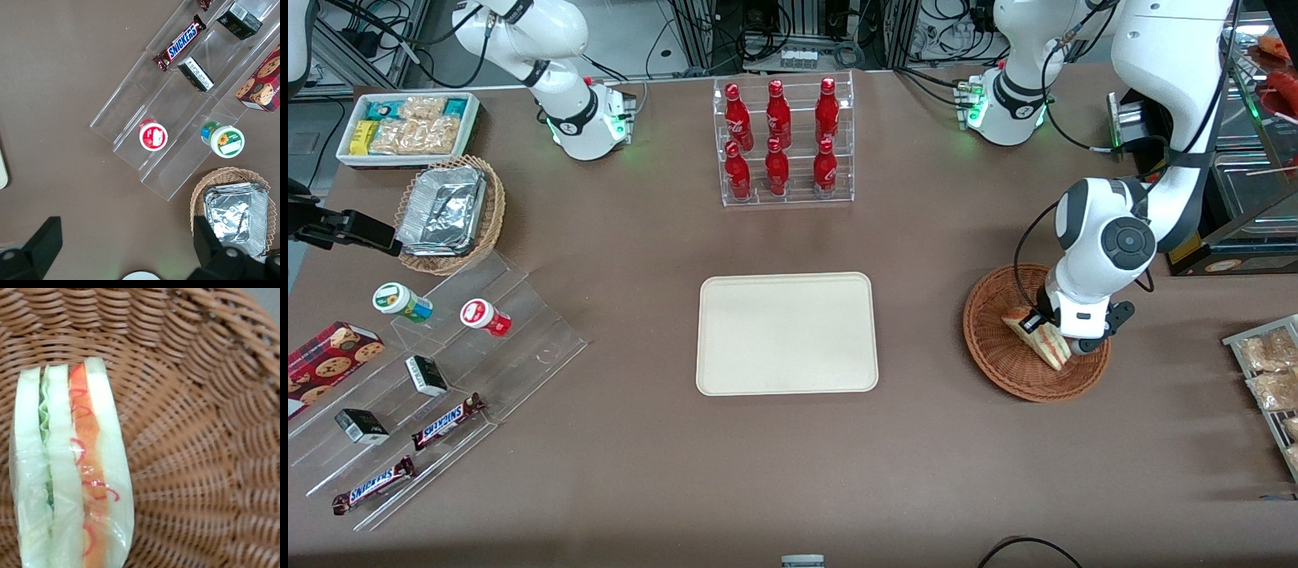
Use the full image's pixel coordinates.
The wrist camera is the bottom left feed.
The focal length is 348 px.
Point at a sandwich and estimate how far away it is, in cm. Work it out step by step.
Pixel: (70, 514)
Endpoints: (17, 522), (133, 513)
Span in the image = √((133 − 17)² + (522 − 513)²) = 116 px
Physical span ≈ 4.7 cm
Depth = focal length × physical span ÷ span in the image = 348 × 4.7 ÷ 116 = 14.1 cm
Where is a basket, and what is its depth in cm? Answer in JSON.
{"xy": [242, 470], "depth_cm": 21.6}
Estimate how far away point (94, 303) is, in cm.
19.6
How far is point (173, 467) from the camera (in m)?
0.220
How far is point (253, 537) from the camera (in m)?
0.213
